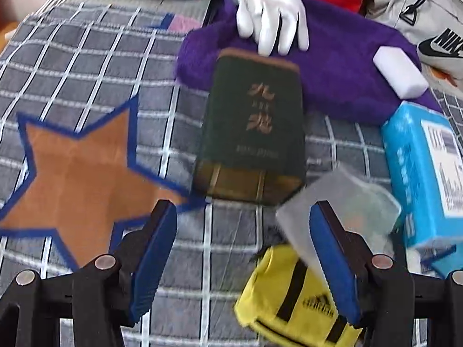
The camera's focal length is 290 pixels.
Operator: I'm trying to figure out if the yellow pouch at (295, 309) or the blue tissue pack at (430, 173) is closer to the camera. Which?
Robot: The yellow pouch is closer.
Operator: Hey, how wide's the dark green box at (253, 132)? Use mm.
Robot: 78 mm wide.
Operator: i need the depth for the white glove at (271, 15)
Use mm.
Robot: The white glove at (271, 15) sits about 333 mm away.
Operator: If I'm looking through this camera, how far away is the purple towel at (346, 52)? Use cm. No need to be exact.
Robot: 39 cm from the camera.
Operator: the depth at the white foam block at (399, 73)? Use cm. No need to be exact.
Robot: Close to 35 cm.
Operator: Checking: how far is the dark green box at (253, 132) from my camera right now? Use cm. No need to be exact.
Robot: Estimated at 21 cm.
